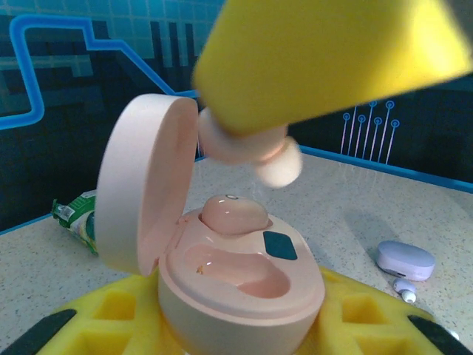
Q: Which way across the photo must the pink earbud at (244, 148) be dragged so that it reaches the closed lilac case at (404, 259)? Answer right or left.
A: right
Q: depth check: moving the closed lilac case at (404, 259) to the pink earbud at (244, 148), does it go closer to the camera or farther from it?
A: closer
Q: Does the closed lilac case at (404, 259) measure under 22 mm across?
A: no
